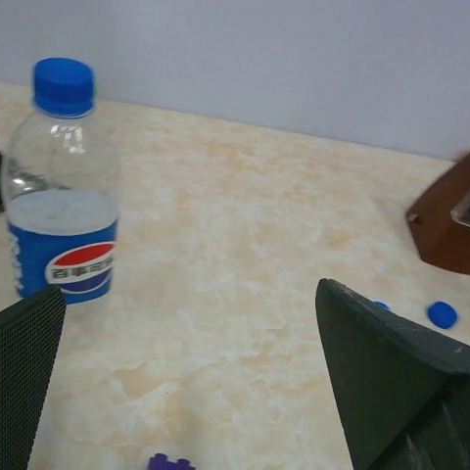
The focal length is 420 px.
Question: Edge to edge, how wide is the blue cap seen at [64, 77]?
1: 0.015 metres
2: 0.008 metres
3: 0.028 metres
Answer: 3

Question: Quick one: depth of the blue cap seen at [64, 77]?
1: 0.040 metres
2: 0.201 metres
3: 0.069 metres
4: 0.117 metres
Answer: 2

